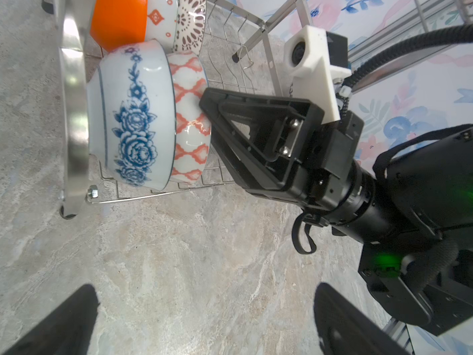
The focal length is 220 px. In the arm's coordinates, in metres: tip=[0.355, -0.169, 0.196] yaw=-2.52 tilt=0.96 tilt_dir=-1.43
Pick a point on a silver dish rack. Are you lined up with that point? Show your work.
Silver dish rack: pixel (72, 100)
Spot straight below the gripper: (106, 270)
Offset right in the image: about -0.060 m
Offset up in the image: about 0.087 m
Image right, in the arm's axes = (cos(yaw), sin(yaw)) = (cos(-2.52), sin(-2.52)) = (-0.813, -0.582)
Image up, in the arm's axes = (-sin(yaw), cos(yaw)) = (0.582, -0.813)
Move = offset right * image right + offset up * image up = -0.060 * (-0.813, -0.582) + 0.087 * (0.582, -0.813) = (0.099, -0.036) m
Goal = tip + move = (0.355, -0.169) + (0.099, -0.036) = (0.454, -0.205) m
Distance to move = sqrt(0.099^2 + (-0.036)^2) = 0.105 m
Lined up (within 0.02 m)? 0.105 >= 0.02, so no
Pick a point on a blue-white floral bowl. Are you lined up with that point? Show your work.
Blue-white floral bowl: pixel (133, 121)
Spot straight below the gripper: (106, 270)
Offset right in the image: about -0.026 m, ignoring height (the point only appears right of the landing spot because of the viewpoint)
Offset up in the image: about 0.090 m
Image right, in the arm's axes = (cos(yaw), sin(yaw)) = (cos(-2.52), sin(-2.52)) = (-0.813, -0.582)
Image up, in the arm's axes = (-sin(yaw), cos(yaw)) = (0.582, -0.813)
Move = offset right * image right + offset up * image up = -0.026 * (-0.813, -0.582) + 0.090 * (0.582, -0.813) = (0.074, -0.058) m
Goal = tip + move = (0.355, -0.169) + (0.074, -0.058) = (0.429, -0.227) m
Distance to move = sqrt(0.074^2 + (-0.058)^2) = 0.094 m
Lined up (within 0.02 m)? 0.094 >= 0.02, so no
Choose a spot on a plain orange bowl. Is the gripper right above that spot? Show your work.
Plain orange bowl: pixel (116, 6)
Spot straight below the gripper: (106, 270)
Offset right in the image: about -0.044 m, ignoring height (the point only appears right of the landing spot because of the viewpoint)
Offset up in the image: about 0.198 m
Image right, in the arm's axes = (cos(yaw), sin(yaw)) = (cos(-2.52), sin(-2.52)) = (-0.813, -0.582)
Image up, in the arm's axes = (-sin(yaw), cos(yaw)) = (0.582, -0.813)
Move = offset right * image right + offset up * image up = -0.044 * (-0.813, -0.582) + 0.198 * (0.582, -0.813) = (0.151, -0.135) m
Goal = tip + move = (0.355, -0.169) + (0.151, -0.135) = (0.506, -0.304) m
Distance to move = sqrt(0.151^2 + (-0.135)^2) = 0.203 m
Lined up (within 0.02 m)? 0.203 >= 0.02, so no
